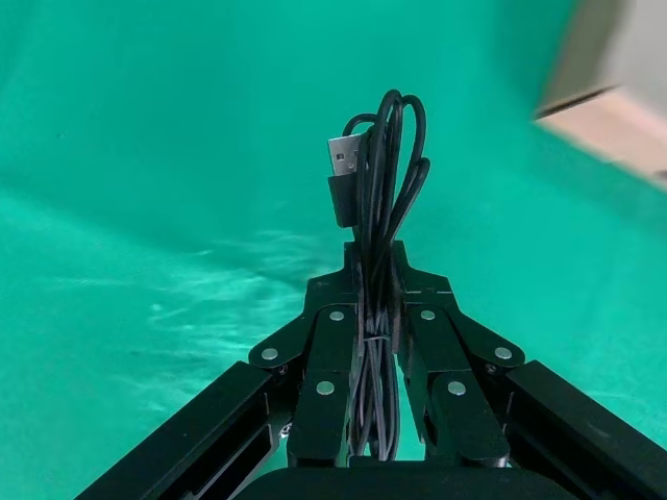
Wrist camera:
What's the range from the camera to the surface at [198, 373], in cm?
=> 22.5 centimeters, roughly.
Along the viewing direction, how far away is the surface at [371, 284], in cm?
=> Approximately 14.0 centimeters.
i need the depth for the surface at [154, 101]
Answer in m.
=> The depth is 0.213 meters.
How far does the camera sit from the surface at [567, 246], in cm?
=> Roughly 26.1 centimeters from the viewpoint.
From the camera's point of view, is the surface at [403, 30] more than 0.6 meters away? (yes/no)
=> No.
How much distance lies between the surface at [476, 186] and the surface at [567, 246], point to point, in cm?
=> Around 6.8 centimeters.
